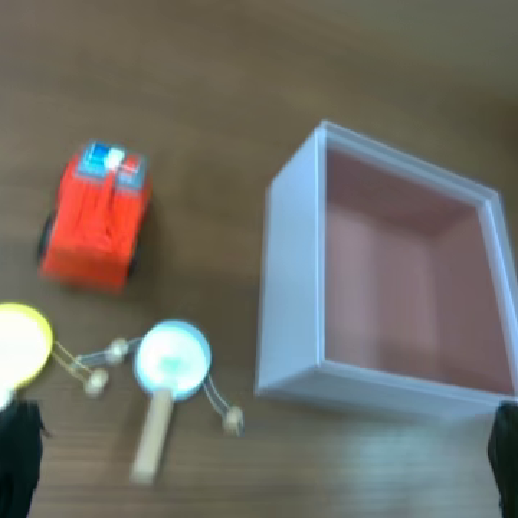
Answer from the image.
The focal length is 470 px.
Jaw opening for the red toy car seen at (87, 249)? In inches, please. approximately 1.9 inches
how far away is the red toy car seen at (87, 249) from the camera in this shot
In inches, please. approximately 10.5 inches
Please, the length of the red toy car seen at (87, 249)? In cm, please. approximately 9.1 centimetres
